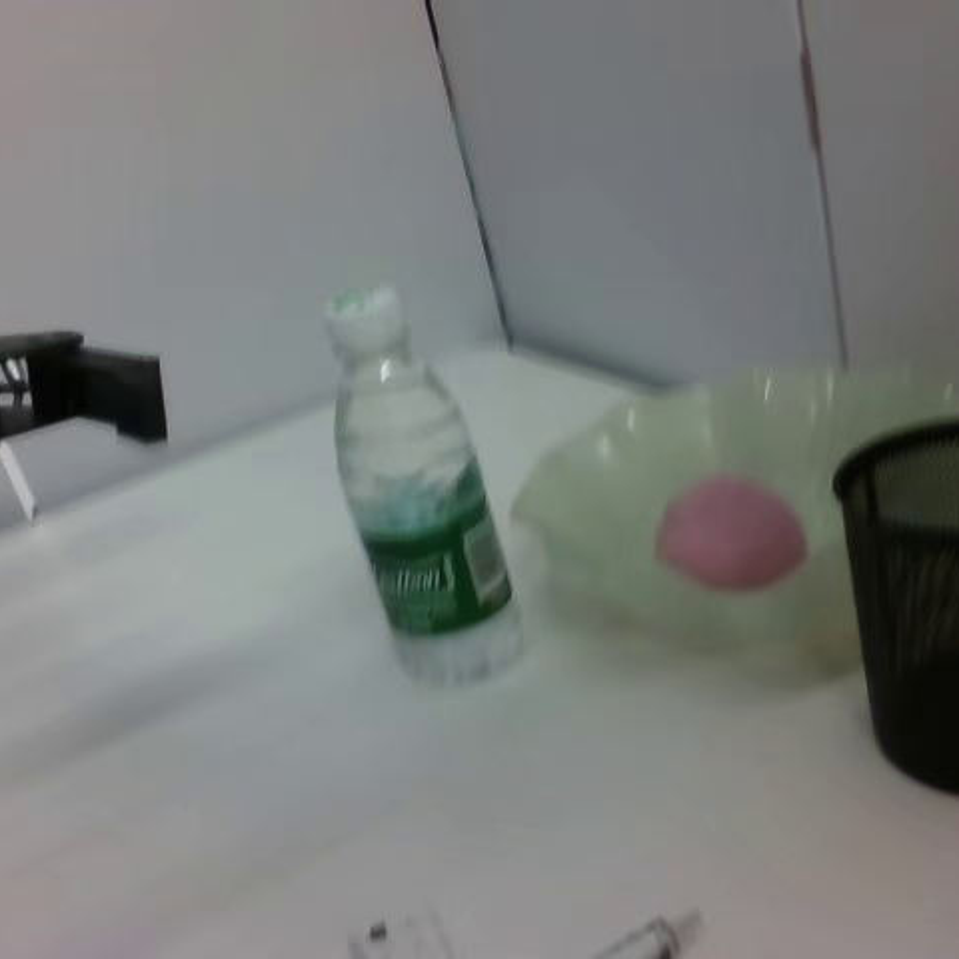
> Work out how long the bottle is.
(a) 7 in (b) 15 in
a
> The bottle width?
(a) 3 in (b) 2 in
b
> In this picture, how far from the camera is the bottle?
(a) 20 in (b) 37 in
a
